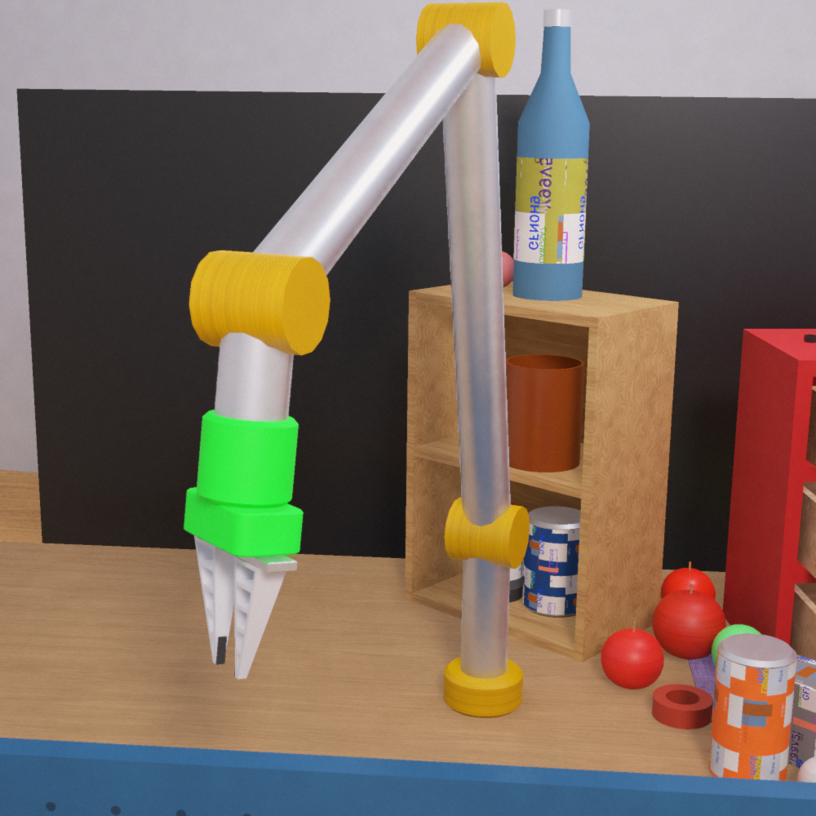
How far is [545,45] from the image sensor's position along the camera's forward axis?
4.407 ft

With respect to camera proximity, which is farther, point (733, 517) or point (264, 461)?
point (733, 517)

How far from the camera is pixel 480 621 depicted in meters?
1.218

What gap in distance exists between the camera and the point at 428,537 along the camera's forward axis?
151.5 cm

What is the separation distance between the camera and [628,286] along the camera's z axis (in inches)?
67.69

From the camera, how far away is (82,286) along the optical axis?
1.786m

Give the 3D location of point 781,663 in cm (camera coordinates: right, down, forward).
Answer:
(31.2, 21.3, 107.1)

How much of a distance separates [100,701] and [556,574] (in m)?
0.507

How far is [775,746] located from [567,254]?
549 millimetres

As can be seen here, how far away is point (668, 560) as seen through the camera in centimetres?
180.2

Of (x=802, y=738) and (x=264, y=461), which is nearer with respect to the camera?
(x=264, y=461)

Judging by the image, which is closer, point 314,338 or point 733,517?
point 314,338

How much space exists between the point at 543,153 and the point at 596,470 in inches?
13.22

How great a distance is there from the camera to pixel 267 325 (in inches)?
29.52

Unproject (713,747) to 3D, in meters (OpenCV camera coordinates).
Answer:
(0.265, 0.295, 1.114)

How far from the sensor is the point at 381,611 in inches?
58.27

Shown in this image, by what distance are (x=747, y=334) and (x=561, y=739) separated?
48.9 centimetres
